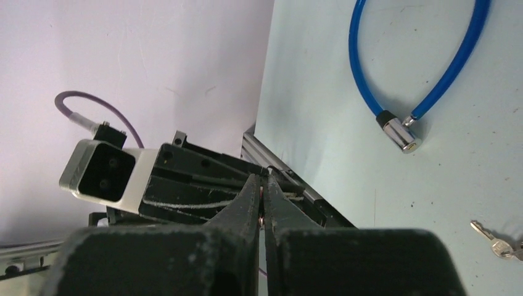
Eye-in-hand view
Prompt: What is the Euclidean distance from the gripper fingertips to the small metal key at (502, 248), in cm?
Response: Approx. 25 cm.

